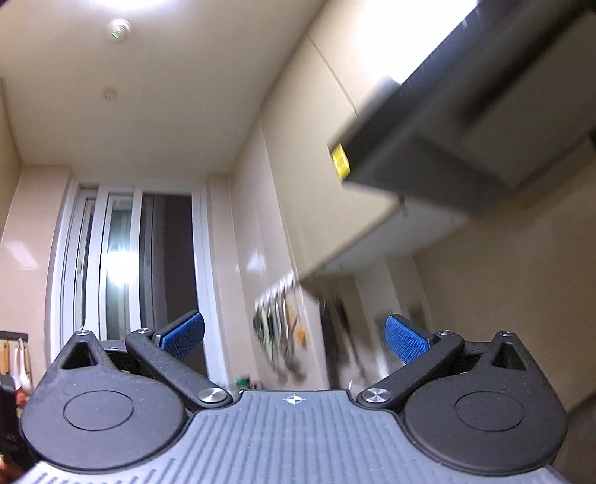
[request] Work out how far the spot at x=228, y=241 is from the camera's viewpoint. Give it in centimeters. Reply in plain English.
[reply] Depth: 131.7 centimeters.
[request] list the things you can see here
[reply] a two-jawed gripper, a window, wall cabinets, a dark range hood with a yellow sticker, hanging utensils and a ceiling with a light.
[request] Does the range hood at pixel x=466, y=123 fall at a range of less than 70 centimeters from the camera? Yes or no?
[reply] Yes.
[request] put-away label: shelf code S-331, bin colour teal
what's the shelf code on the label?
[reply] S-331
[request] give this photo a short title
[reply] gripper looking up in a kitchen
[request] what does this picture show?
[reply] a low, upward view of a kitchen with a gripper's two dark jaws with blue pads in front, and a window, hanging utensils, cabinets and a hood behind.
